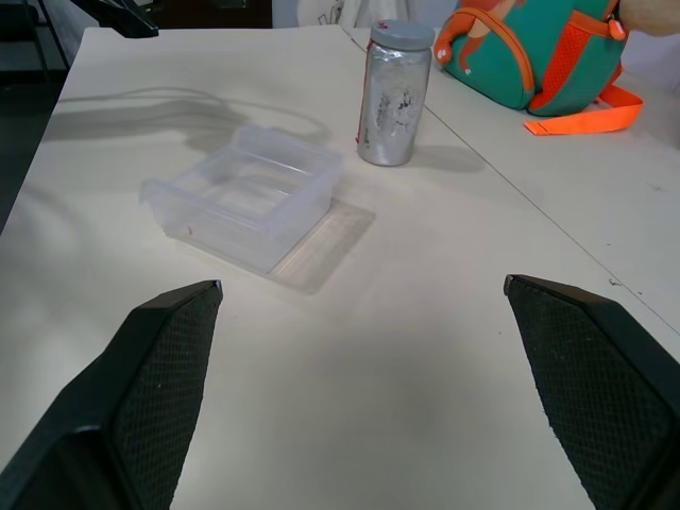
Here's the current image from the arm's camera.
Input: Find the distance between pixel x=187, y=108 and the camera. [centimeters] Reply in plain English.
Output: Along the camera's viewing axis, pixel x=187, y=108 is 45.0 centimetres out.
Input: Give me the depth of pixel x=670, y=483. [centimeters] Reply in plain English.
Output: The depth of pixel x=670, y=483 is 5.7 centimetres.
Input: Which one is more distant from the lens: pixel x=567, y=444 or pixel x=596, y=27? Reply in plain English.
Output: Of pixel x=567, y=444 and pixel x=596, y=27, the more remote from the camera is pixel x=596, y=27.
